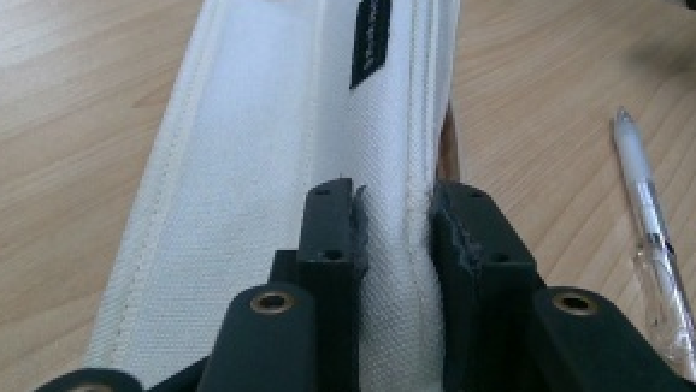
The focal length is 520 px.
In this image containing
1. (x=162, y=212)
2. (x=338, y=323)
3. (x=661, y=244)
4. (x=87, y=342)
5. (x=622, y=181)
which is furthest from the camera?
(x=622, y=181)

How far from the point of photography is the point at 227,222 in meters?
0.187

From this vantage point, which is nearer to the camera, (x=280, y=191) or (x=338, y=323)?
(x=338, y=323)

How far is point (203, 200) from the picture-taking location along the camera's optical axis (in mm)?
192

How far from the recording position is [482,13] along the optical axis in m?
0.316

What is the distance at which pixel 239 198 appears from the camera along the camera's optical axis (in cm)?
19.3

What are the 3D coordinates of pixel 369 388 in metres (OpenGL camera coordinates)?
(0.004, -0.036, -0.095)

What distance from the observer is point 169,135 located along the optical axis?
0.685ft

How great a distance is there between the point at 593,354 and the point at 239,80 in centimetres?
19.4

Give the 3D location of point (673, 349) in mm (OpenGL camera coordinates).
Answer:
(127, -60, -196)

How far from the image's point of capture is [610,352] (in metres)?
0.063

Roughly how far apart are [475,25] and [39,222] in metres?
0.244

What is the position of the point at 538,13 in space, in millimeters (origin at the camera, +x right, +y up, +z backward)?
(118, 113, -329)

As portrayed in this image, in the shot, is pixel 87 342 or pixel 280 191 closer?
pixel 87 342

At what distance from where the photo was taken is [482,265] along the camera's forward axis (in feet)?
0.265

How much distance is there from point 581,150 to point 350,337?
21.5 cm

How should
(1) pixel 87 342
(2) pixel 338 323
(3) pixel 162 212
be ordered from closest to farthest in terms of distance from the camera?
1. (2) pixel 338 323
2. (1) pixel 87 342
3. (3) pixel 162 212

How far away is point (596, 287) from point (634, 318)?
0.019m

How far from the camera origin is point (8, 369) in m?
0.152

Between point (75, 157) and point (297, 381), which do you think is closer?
point (297, 381)

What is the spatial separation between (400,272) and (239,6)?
19.6 centimetres

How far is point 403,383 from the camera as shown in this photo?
3.67 inches

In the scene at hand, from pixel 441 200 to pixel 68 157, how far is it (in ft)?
0.509
